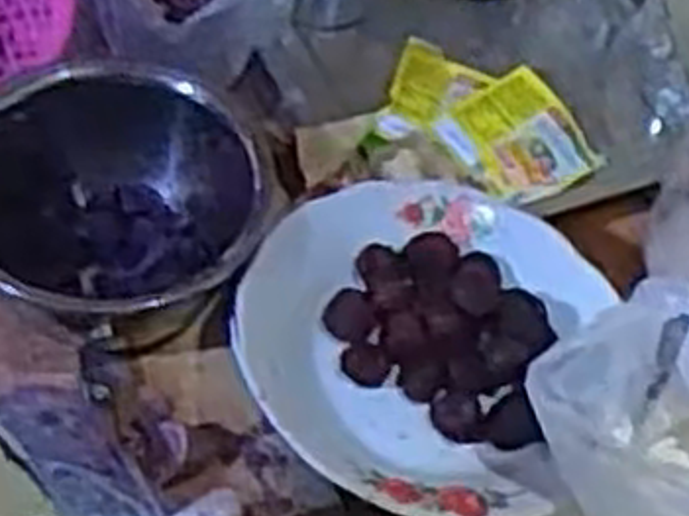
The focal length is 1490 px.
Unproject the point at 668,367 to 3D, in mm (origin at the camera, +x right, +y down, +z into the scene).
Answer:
(157, 54, 732)

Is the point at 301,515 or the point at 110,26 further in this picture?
the point at 110,26

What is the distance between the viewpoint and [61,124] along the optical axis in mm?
891

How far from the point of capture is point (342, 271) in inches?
31.88

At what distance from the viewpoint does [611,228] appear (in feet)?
3.091

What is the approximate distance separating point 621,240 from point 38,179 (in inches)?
14.41

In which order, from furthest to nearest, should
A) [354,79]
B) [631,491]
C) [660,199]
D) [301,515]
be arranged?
[354,79]
[660,199]
[301,515]
[631,491]

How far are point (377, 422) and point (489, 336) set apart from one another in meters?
0.075

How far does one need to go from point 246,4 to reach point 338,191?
0.122 m

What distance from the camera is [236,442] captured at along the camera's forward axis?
80.8cm

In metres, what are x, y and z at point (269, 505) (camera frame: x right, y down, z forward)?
(-0.039, 0.130, 0.777)

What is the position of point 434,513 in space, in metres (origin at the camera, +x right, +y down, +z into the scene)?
(0.044, 0.123, 0.717)

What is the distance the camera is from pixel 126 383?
2.674 ft

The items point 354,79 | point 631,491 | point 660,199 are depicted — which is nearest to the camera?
point 631,491

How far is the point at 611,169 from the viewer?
962mm

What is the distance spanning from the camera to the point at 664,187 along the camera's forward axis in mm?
925

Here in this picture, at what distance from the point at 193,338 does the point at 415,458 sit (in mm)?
159

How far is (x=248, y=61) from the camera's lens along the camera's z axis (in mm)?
908

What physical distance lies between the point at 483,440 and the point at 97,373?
0.712 ft

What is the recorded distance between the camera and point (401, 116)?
3.139 ft

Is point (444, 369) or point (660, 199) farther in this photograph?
point (660, 199)

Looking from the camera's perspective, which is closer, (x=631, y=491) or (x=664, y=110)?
(x=631, y=491)

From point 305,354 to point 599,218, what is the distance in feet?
0.809
